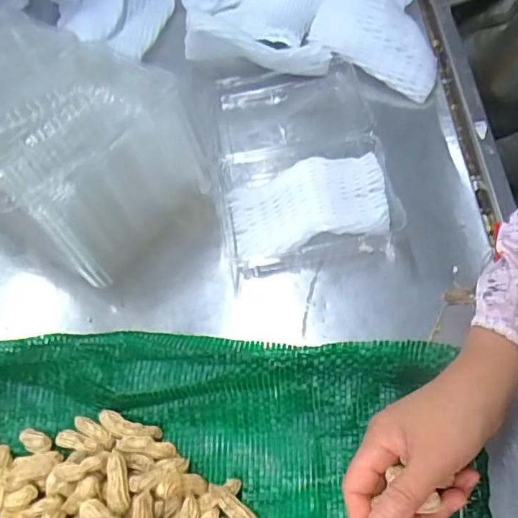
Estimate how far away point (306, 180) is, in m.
0.52
